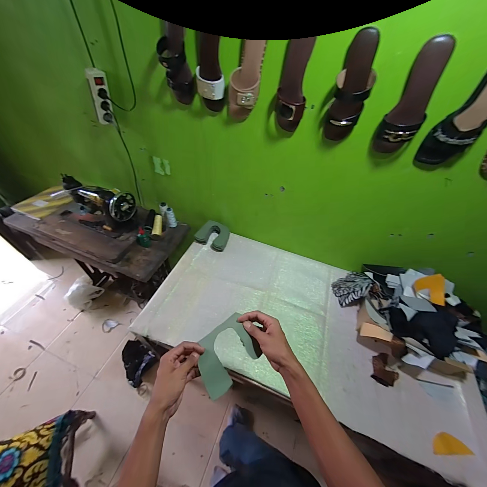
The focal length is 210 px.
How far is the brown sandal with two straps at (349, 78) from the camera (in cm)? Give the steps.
Endpoints: (376, 28), (332, 142)
True size ~ 32.3 cm
Apparent size = sqrt((376 - 332)**2 + (142 - 28)**2) = 122 px
Depth = focal length * true size / apparent size = 210 * 32.3 / 122 = 55.6 cm
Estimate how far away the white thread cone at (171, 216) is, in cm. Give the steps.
Endpoints: (167, 207), (174, 227)
True size ~ 11.3 cm
Apparent size = sqrt((174 - 167)**2 + (227 - 207)**2) = 21 px
Depth = focal length * true size / apparent size = 210 * 11.3 / 21 = 113.0 cm
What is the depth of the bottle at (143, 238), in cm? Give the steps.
Endpoints: (142, 227), (142, 246)
True size ~ 9.4 cm
Apparent size = 246 - 227 = 19 px
Depth = focal length * true size / apparent size = 210 * 9.4 / 19 = 103.9 cm
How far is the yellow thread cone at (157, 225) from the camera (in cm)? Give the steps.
Endpoints: (160, 214), (155, 236)
True size ~ 11.0 cm
Apparent size = sqrt((160 - 155)**2 + (236 - 214)**2) = 23 px
Depth = focal length * true size / apparent size = 210 * 11.0 / 23 = 100.4 cm
